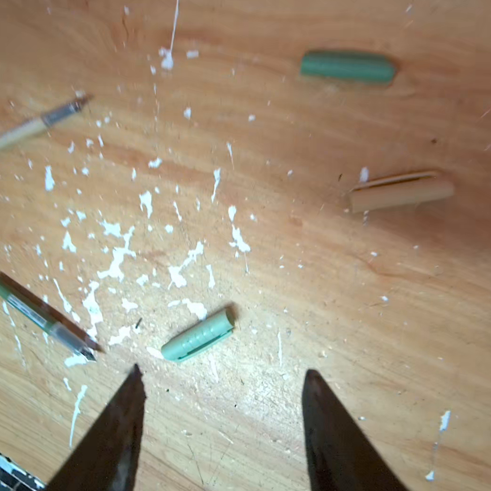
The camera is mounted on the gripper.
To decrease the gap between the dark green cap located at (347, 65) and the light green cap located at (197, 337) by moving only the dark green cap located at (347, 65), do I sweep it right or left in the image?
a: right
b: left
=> b: left
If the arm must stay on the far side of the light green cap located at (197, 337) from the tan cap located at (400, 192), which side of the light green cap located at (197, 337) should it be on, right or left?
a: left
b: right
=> a: left
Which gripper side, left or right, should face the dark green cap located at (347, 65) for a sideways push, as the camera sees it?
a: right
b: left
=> a: right
